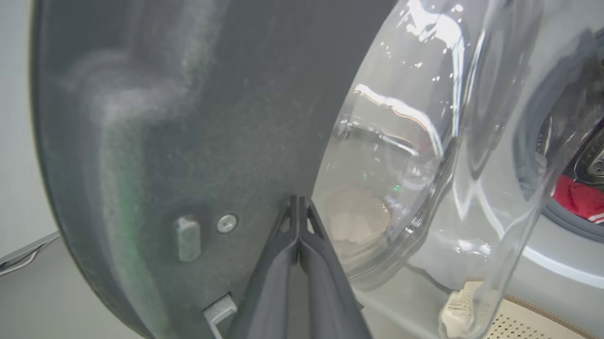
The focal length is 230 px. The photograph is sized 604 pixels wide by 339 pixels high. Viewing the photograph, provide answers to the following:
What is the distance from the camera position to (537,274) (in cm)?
37.2
